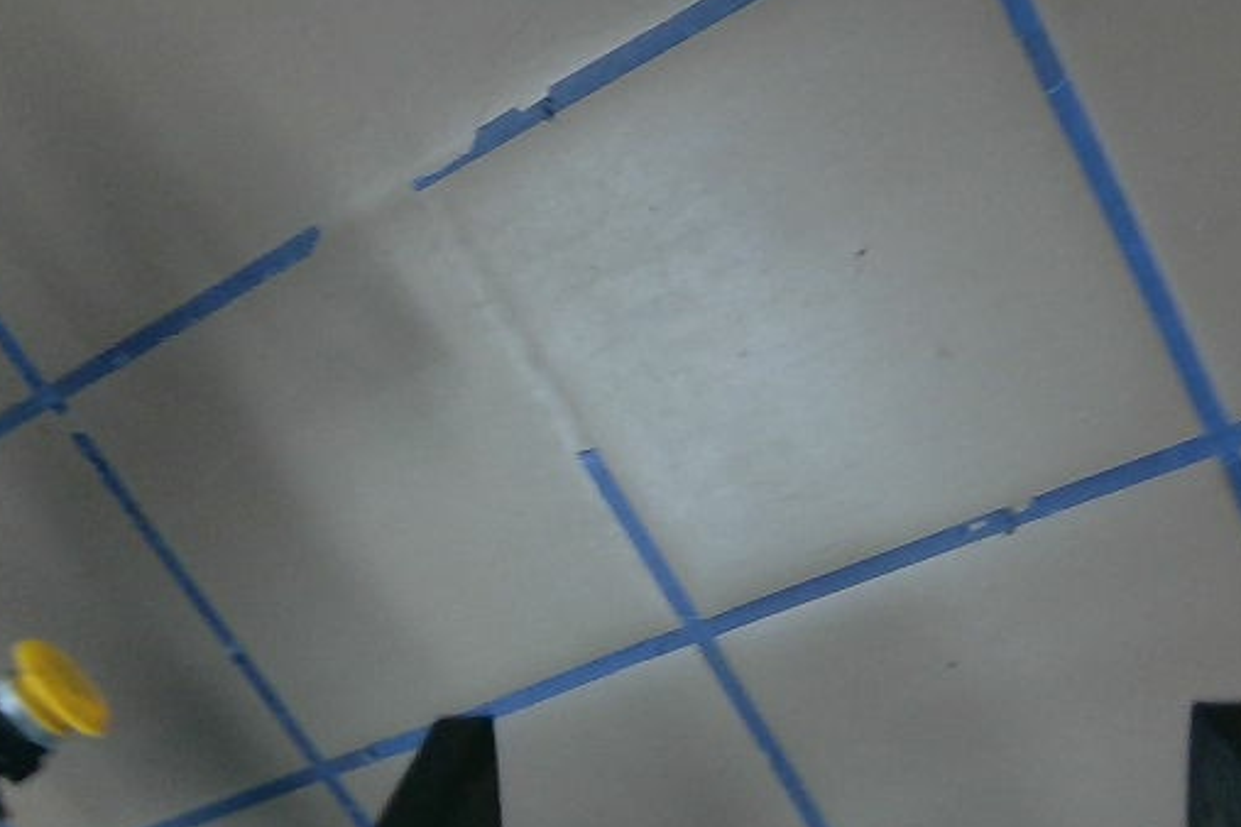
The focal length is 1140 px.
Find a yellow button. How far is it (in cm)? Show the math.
Pixel: (57, 693)
Endpoints: (16, 644), (91, 734)
Span in the image = √((91 - 16)² + (734 - 644)²) = 117 px
Physical span ≈ 4.6 cm
Depth = focal length · physical span / span in the image = 1140 · 4.6 / 117 = 44.8 cm
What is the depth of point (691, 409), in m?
0.494
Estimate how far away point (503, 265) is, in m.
0.487
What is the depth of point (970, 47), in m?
0.419
